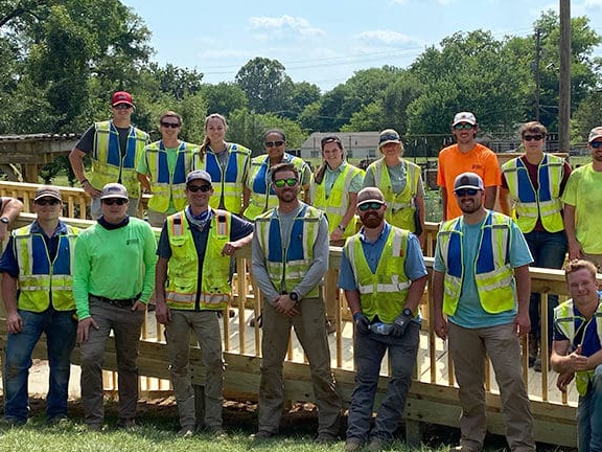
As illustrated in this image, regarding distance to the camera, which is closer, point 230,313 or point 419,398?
point 419,398

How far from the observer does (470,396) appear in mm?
6721

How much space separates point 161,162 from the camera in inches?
349

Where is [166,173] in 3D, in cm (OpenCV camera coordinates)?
(-117, -46, 885)

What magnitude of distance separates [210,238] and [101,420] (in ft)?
5.67

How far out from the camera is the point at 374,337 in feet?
22.7

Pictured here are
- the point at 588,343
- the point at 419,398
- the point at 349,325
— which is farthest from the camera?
the point at 349,325

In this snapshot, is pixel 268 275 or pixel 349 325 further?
pixel 349 325

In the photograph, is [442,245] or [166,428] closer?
[442,245]

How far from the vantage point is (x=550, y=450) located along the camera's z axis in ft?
24.2

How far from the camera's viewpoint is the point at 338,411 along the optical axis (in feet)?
24.5

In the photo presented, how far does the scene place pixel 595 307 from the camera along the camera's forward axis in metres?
6.14

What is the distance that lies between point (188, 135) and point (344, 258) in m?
41.0

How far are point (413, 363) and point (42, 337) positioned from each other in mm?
3543

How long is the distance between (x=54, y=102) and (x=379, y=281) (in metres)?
32.8

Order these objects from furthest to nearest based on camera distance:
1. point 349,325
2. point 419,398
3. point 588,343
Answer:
point 349,325 > point 419,398 > point 588,343

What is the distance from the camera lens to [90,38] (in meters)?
39.1

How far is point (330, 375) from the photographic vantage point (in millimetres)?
7352

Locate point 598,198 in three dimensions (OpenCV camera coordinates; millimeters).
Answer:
(2261, -214, 7307)

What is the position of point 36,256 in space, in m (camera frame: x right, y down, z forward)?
(-2.05, 0.24, 7.90)

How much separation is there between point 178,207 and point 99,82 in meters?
33.9

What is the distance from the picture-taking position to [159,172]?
8854 mm

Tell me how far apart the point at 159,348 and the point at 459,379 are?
9.43ft
